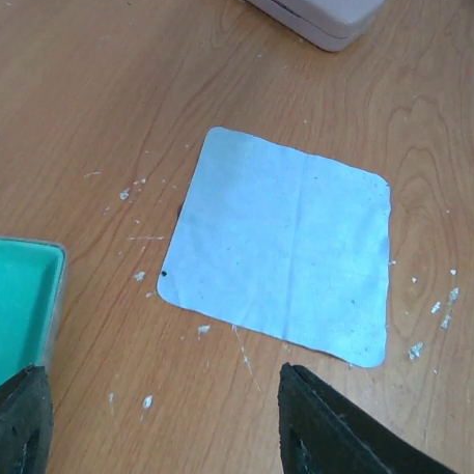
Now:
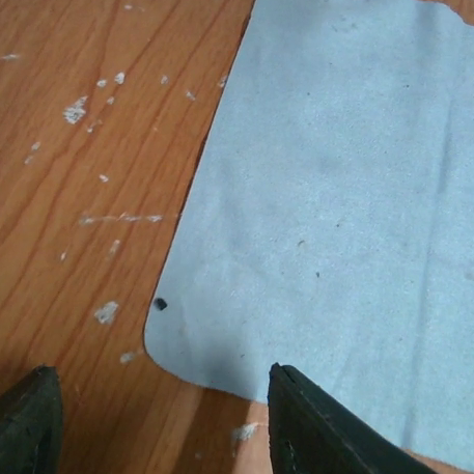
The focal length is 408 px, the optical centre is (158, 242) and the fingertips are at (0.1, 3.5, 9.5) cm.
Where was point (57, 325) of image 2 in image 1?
[118, 281]
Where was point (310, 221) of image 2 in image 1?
[233, 240]
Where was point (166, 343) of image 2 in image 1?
[167, 290]
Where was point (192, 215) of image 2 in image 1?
[177, 236]
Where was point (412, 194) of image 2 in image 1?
[282, 228]
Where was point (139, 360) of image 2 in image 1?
[154, 296]
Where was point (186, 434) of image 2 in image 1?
[176, 328]
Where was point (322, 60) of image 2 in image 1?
[234, 172]
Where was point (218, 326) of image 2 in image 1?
[190, 284]
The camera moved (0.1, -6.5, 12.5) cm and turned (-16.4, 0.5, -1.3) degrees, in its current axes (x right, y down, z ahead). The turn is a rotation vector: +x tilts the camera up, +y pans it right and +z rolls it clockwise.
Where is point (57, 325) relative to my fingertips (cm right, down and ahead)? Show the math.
In image 1: (118, 281)
Lens distortion: small
Corrected for the turn = (118, 281) rotated by (16.4, -0.5, 1.3) degrees = (114, 162)
Disparity in y = 162 - 325 = -163 px
Pixels from centre = 162 - 242 = -80 px
Depth = (focal length * move down - pixels from centre * move ahead) / disparity = (408 * (-6.5) - (-80) * 12.5) / (-163) = (-2652 - (-1000)) / (-163) = -1652 / (-163) = 10.1 cm
Right of the camera = (x - centre x) * depth / focal length = (57 - 158) * 10.1 / 408 = -2.5 cm
Down from the camera = (y - centre y) * depth / focal length = (325 - 242) * 10.1 / 408 = 2.1 cm
From the fingertips = (right, down, depth) - fingertips = (-2.5, 2.1, 10.1) - (0.1, 3.5, 9.5) = (-2.6, -1.4, 0.6) cm
Between the fingers? maybe
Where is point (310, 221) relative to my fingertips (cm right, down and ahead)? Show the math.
In image 1: (233, 240)
Lens distortion: small
Corrected for the turn = (233, 240) rotated by (16.4, -0.5, 1.3) degrees = (234, 122)
Disparity in y = 122 - 221 = -99 px
Pixels from centre = 122 - 242 = -120 px
Depth = (focal length * move down - pixels from centre * move ahead) / disparity = (408 * (-6.5) - (-120) * 12.5) / (-99) = (-2652 - (-1500)) / (-99) = -1152 / (-99) = 11.6 cm
Right of the camera = (x - centre x) * depth / focal length = (310 - 158) * 11.6 / 408 = 4.3 cm
Down from the camera = (y - centre y) * depth / focal length = (221 - 242) * 11.6 / 408 = -0.6 cm
From the fingertips = (right, down, depth) - fingertips = (4.3, -0.6, 11.6) - (0.1, 3.5, 9.5) = (4.2, -4.1, 2.1) cm
Between the fingers? no
